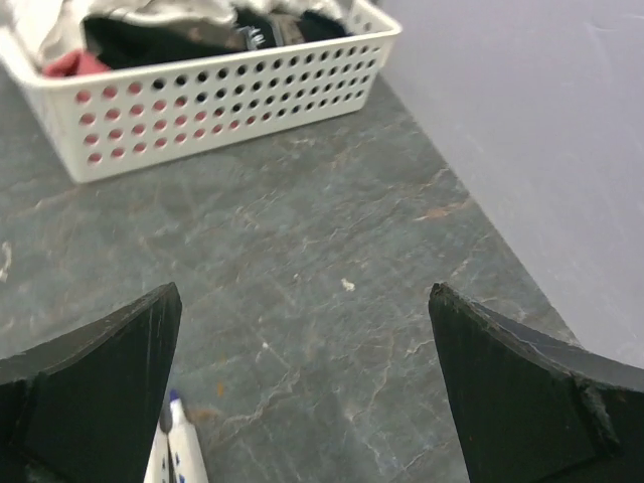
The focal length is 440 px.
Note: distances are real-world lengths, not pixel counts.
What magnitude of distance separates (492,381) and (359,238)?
0.221m

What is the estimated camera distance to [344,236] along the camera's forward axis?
315 millimetres

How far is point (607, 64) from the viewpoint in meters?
0.303

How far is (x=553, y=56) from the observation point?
338mm

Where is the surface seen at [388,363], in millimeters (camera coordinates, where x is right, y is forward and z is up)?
(39, 257, -72)

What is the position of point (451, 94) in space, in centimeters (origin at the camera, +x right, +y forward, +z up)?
(12.9, 44.0, 14.8)

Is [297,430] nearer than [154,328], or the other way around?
[154,328]

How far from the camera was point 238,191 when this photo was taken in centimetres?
32.0

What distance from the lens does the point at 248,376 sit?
0.232 m

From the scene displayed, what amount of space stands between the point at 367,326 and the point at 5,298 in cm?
20.4

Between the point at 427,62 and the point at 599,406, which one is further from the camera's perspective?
the point at 427,62

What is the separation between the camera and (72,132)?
0.841 ft

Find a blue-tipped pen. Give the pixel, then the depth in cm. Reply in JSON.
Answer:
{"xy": [178, 443], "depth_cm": 19.5}

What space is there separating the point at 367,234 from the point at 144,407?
0.229m

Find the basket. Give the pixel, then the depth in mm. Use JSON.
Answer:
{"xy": [217, 101], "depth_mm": 305}

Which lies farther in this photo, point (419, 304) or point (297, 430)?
point (419, 304)

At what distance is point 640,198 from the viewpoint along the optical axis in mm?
295

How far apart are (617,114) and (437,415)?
9.33 inches

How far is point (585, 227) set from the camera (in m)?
0.332
